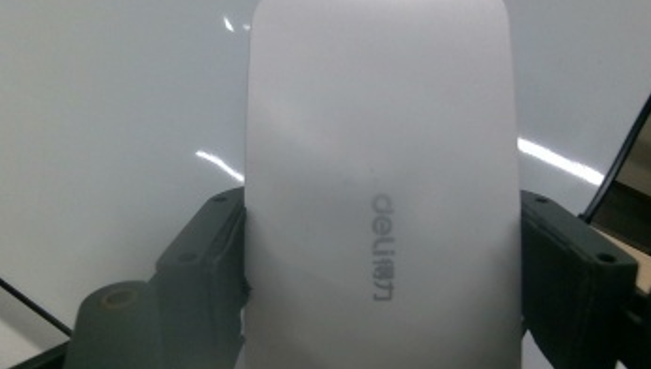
* **the board at (81,106) observed depth:** 19.3 cm
* **the spot at (98,313) z distance from camera:** 6.2 cm
* **estimated 3D distance, the board at (81,106) to the eraser at (382,198):** 17.0 cm
* **range to the eraser at (382,198):** 8.6 cm
* **the spot at (399,307) depth value:** 8.4 cm
